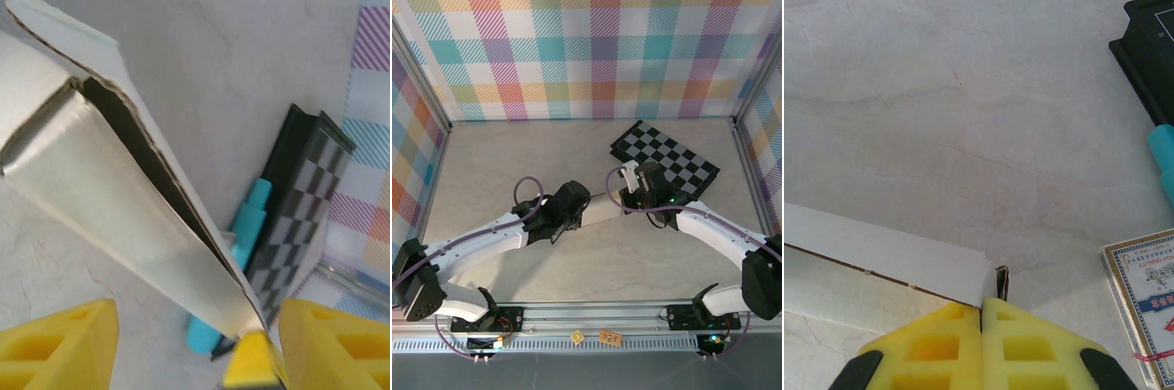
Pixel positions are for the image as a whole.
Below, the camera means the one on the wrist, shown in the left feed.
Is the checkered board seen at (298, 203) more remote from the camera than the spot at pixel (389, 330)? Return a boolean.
True

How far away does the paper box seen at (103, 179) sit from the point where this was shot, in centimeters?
8.2 centimeters.

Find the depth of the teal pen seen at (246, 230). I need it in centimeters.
39.2 centimeters.

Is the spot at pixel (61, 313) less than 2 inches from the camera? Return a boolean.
False

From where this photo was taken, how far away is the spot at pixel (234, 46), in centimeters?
29.1 centimeters.

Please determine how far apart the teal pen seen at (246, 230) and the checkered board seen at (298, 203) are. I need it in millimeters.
94 millimeters.

